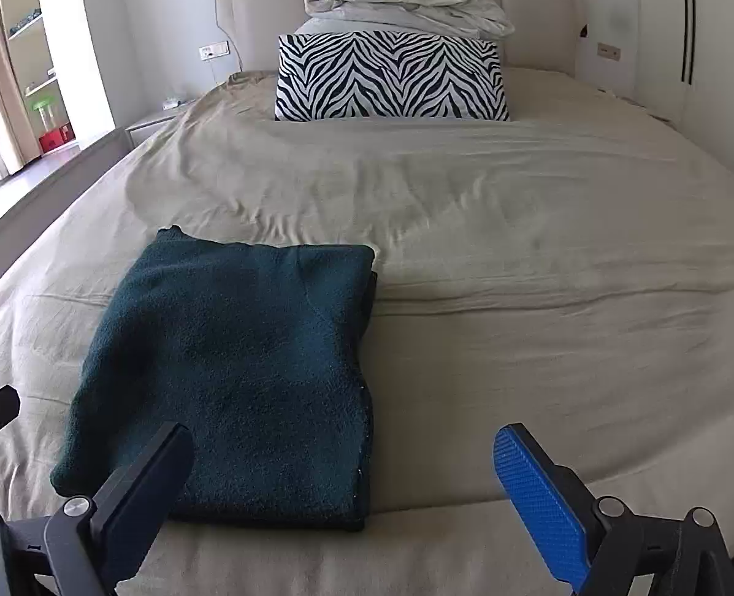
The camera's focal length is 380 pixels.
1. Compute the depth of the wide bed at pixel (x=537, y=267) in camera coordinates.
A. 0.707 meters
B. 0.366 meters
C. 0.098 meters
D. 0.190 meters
B.
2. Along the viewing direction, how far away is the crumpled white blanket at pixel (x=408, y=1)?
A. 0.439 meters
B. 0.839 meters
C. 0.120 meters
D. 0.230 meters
B.
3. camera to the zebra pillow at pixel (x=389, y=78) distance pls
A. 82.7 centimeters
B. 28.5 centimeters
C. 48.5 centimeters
A.
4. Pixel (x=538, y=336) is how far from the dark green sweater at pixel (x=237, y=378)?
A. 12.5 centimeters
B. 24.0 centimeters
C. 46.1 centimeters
B.
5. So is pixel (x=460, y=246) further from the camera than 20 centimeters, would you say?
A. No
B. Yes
B.
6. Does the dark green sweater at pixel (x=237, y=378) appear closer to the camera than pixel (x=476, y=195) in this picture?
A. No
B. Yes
B.
